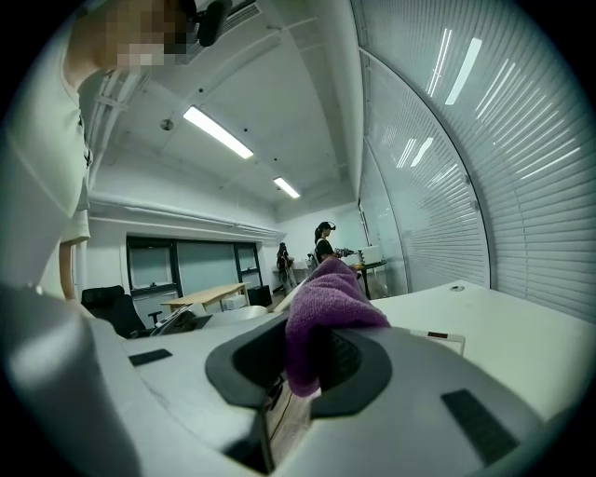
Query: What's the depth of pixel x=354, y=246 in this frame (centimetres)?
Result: Looking through the camera, pixel x=354, y=246 is about 428.9 centimetres away.
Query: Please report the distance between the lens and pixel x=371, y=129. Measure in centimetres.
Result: From the viewpoint of this photo, pixel x=371, y=129 is 120.2 centimetres away.
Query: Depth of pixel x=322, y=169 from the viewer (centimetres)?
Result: Seen from the camera, pixel x=322, y=169 lies at a depth of 383.8 centimetres.
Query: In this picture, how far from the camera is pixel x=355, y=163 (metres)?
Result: Pixel x=355, y=163 has a depth from the camera of 2.598 metres.
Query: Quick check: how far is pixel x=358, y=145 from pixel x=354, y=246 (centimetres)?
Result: In the real scene, pixel x=358, y=145 and pixel x=354, y=246 are separated by 305.9 centimetres, point to point.
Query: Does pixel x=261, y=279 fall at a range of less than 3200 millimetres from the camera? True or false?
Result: False.
